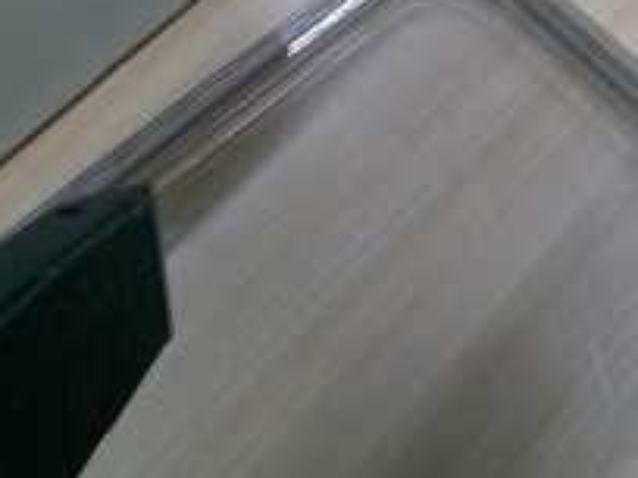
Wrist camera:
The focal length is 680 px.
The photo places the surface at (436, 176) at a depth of 0.16 metres.
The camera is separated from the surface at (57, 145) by 0.17 metres.
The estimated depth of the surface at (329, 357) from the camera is 0.15 metres.
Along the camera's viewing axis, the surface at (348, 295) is 0.15 metres out.
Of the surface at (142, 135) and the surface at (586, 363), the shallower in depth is the surface at (586, 363).
